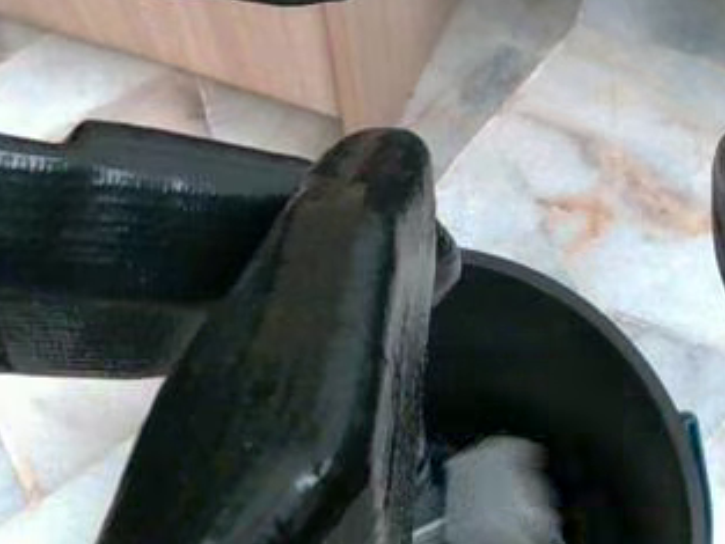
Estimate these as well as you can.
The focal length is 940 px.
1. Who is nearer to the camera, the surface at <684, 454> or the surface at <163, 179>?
The surface at <163, 179>.
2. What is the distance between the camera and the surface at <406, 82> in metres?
Approx. 0.902 m.
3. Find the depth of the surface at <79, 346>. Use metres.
Approx. 0.097 m.
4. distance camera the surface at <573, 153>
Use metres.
Approx. 0.889 m.
